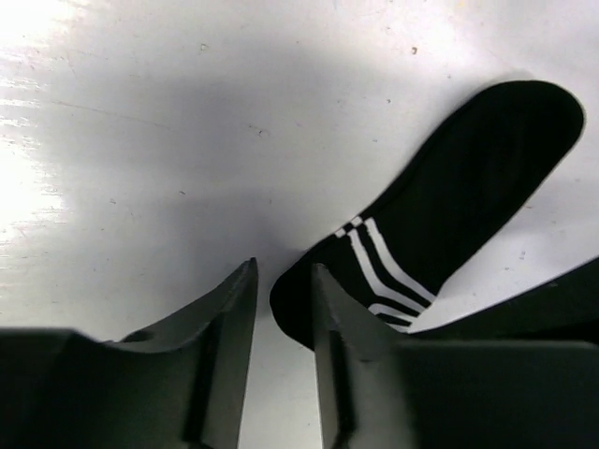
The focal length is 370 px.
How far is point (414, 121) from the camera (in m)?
0.165
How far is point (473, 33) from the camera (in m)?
0.163
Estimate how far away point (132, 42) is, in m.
0.107
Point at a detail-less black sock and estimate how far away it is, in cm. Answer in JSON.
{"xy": [474, 172], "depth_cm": 19.1}
